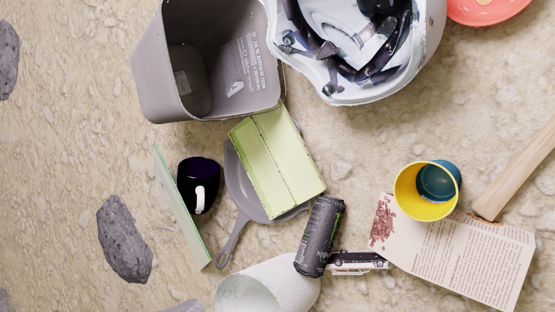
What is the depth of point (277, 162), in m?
0.693
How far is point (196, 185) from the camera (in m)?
0.749
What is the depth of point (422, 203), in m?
0.508
